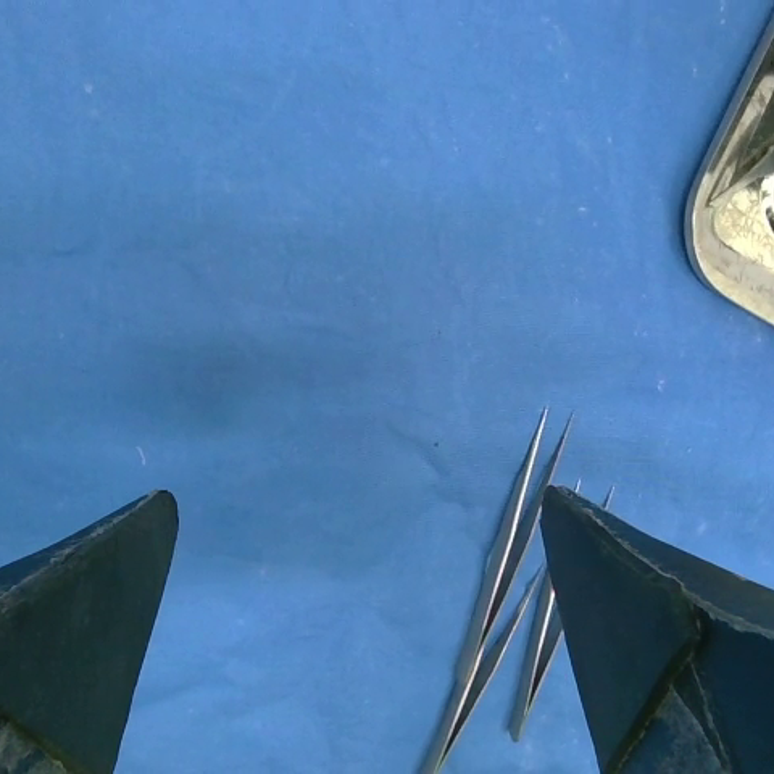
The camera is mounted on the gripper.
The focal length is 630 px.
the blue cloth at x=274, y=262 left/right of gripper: left
